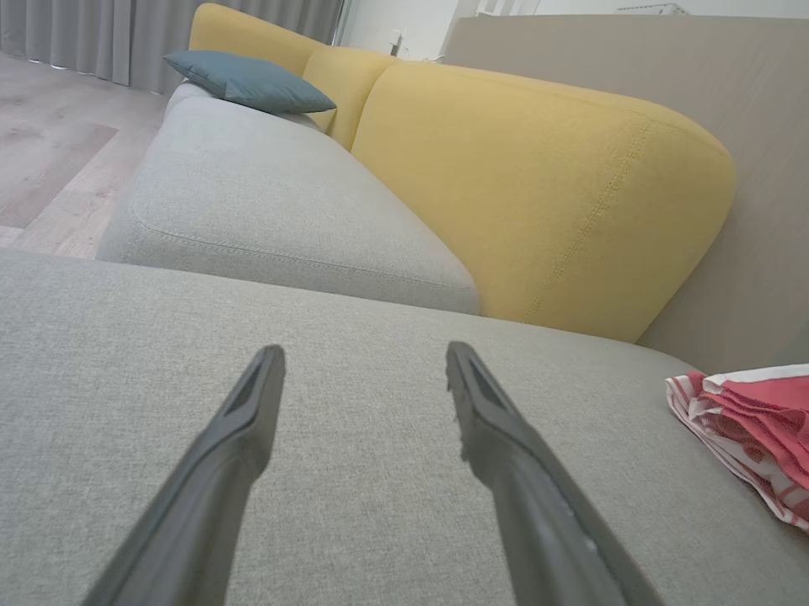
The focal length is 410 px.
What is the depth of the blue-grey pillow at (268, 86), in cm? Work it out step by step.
Physical size ≈ 66.0 cm
Endpoints: (164, 57), (335, 106)
Size in the image = √((335 − 164)² + (106 − 57)²) = 178 px
Distance from the camera = focal length × physical size / size in the image = 410 × 66.0 / 178 = 152.0 cm
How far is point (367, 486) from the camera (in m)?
0.208
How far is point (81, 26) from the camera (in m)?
2.691
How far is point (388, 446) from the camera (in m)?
0.234
